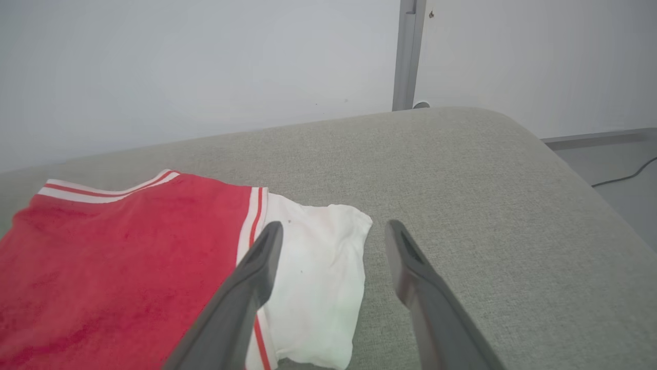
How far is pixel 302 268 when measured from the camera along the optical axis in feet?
0.653

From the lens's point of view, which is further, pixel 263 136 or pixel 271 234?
pixel 263 136

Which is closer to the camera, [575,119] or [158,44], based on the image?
[158,44]

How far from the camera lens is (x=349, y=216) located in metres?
0.227

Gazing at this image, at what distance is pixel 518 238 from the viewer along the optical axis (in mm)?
216

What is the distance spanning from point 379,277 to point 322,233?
5.7 cm

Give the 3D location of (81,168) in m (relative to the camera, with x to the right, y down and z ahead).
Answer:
(-0.365, -0.023, 0.364)

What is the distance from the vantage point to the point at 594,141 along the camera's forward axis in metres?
0.716

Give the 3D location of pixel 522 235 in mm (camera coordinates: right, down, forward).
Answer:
(171, 45, 218)

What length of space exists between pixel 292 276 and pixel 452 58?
0.550m

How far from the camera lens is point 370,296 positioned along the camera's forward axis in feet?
0.630

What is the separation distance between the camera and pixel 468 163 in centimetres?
29.2

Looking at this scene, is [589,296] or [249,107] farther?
[249,107]

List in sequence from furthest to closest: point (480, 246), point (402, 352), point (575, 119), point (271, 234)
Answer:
point (575, 119)
point (480, 246)
point (402, 352)
point (271, 234)

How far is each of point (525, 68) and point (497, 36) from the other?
12.3cm

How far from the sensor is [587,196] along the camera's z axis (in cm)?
24.8

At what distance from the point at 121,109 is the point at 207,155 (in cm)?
28.6

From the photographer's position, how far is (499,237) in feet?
0.714

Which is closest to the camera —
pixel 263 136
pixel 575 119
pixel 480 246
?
pixel 480 246

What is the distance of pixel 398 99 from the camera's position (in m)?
0.560

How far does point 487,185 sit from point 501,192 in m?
0.015

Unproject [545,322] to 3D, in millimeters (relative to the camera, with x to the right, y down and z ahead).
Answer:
(150, 96, 168)

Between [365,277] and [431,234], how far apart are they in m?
0.073
